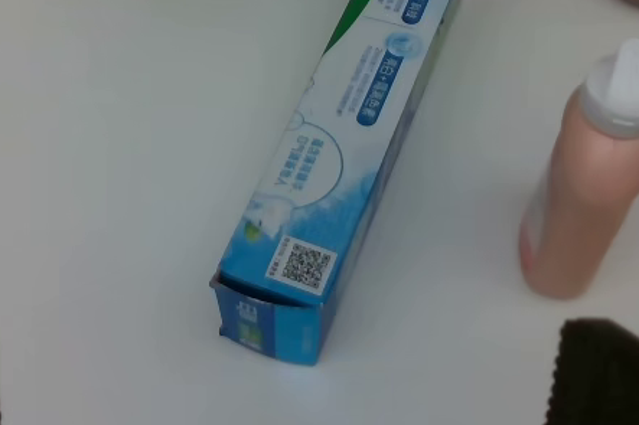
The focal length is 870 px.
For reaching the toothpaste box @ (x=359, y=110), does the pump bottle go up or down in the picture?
up
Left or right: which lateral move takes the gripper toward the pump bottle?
right
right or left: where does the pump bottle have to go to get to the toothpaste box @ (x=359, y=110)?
left
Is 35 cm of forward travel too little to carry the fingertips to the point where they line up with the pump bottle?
no
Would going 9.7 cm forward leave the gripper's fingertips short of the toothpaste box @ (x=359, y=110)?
yes
